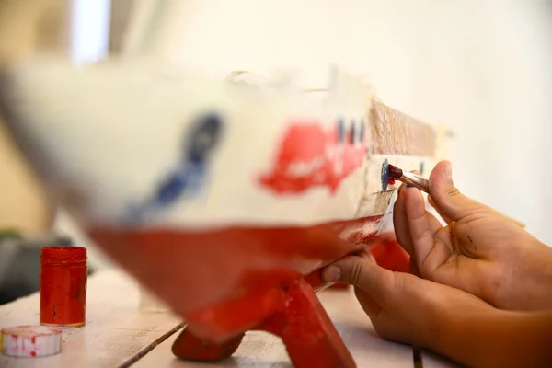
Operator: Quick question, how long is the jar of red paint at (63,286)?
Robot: ~7.3 cm
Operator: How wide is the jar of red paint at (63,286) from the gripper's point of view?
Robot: ~4.2 cm
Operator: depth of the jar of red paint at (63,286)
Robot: ~82.7 cm
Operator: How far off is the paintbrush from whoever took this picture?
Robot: ~82.1 cm
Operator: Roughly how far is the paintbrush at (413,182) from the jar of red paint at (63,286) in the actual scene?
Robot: ~33.7 cm
